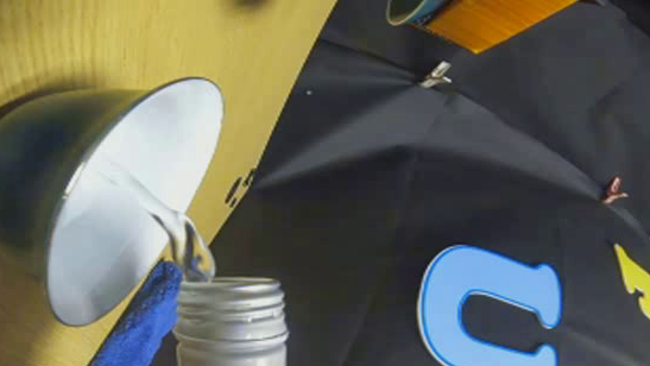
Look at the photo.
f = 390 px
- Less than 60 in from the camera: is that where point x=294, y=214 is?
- yes
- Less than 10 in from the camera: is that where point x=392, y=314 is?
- no
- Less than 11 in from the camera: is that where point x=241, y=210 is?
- no
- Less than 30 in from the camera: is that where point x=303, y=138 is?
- yes
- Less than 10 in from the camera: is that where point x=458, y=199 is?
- no
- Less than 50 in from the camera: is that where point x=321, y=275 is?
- yes
